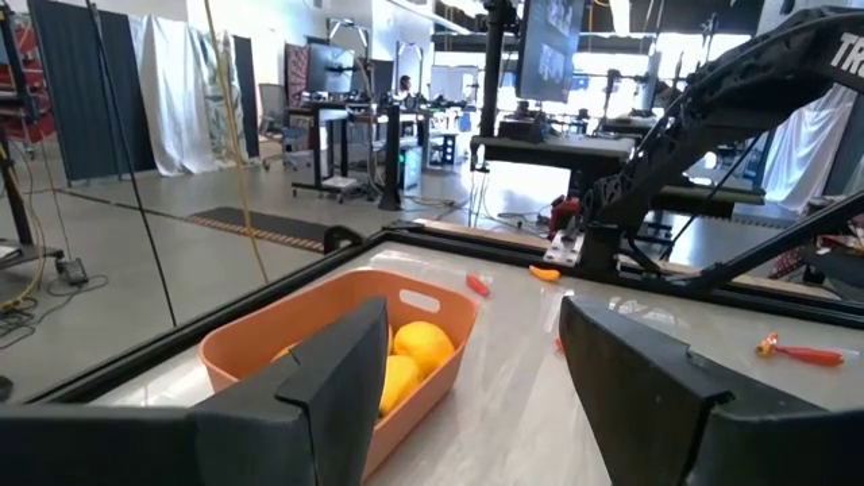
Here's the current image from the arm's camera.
What side-to-side motion aligns the claw with the yellow fruit at (421, 342)?
Answer: That's 2.3 cm to the left.
To aim at the yellow fruit at (421, 342), must I shift up or down in what my camera sees?
Answer: Move down in the image.
What's the depth to the yellow fruit at (421, 342)?
Answer: Around 38.6 cm.
